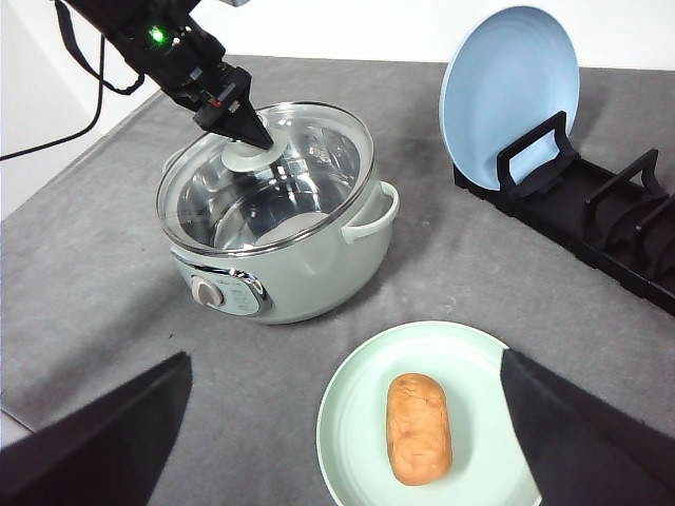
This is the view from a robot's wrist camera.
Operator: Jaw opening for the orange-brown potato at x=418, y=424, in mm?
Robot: about 49 mm
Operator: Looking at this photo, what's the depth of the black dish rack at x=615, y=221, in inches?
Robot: about 19.6 in
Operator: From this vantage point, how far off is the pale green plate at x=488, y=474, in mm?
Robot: about 390 mm
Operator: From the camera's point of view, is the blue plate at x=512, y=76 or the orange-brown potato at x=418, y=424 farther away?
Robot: the blue plate
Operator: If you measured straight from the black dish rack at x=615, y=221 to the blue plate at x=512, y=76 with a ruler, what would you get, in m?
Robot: about 0.203 m
